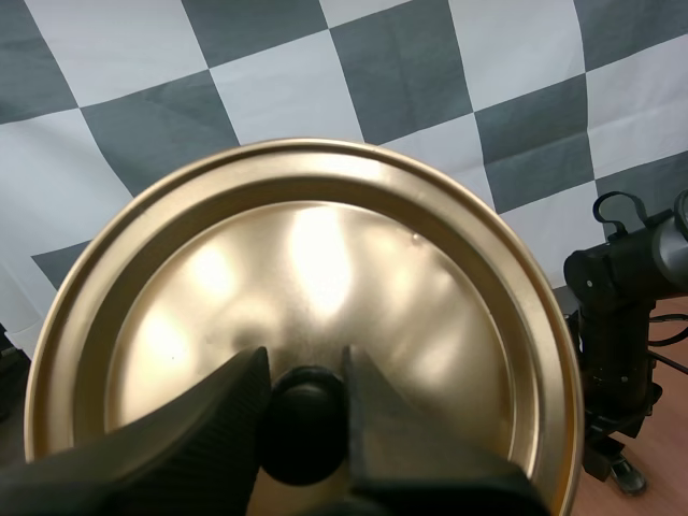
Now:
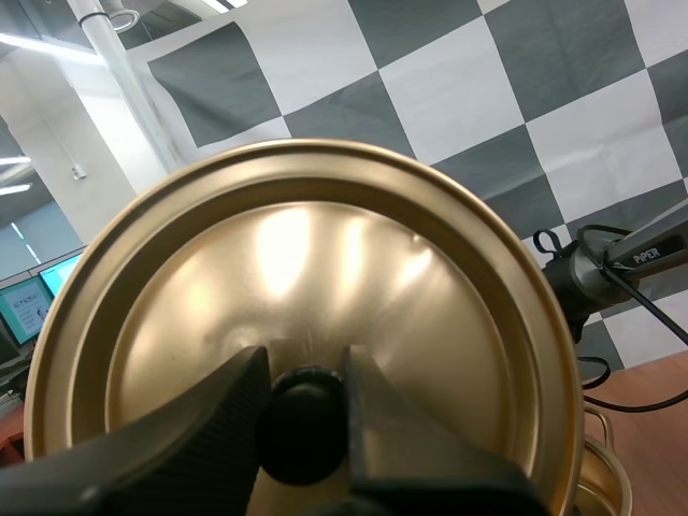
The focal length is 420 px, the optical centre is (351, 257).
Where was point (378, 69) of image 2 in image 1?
[209, 68]
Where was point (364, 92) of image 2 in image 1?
[191, 93]
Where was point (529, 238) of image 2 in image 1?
hidden
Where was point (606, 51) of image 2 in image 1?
[442, 89]
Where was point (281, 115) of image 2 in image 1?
[77, 106]
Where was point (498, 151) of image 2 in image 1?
hidden
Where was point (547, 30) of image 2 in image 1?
[391, 58]
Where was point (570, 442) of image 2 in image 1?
moved
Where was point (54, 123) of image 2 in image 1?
out of view
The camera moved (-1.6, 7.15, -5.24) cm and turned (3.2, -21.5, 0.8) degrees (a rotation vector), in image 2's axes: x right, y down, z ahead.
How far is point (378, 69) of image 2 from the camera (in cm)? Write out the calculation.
Same point in image 1: (209, 68)
Lens distortion: small
With the camera's turn undone = (209, 68) rotated by (-3.2, 21.5, -0.8) degrees = (371, 105)
Disparity in y = 105 - 69 = 36 px
Pixels from centre = 105 - 257 = -152 px
Depth = (focal length · move down - pixels from centre · move ahead) / disparity = (420 · 7.15 - (-152) · (-5.24)) / 36 = (3003 - 796.48) / 36 = 2206.52 / 36 = 61.3 cm
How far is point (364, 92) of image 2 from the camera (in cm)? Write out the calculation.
Same point in image 1: (191, 93)
Lens distortion: small
With the camera's turn undone = (191, 93) rotated by (-3.2, 21.5, -0.8) degrees = (355, 130)
Disparity in y = 130 - 92 = 38 px
Pixels from centre = 130 - 257 = -127 px
Depth = (focal length · move down - pixels from centre · move ahead) / disparity = (420 · 7.15 - (-127) · (-5.24)) / 38 = (3003 - 665.48) / 38 = 2337.52 / 38 = 61.5 cm
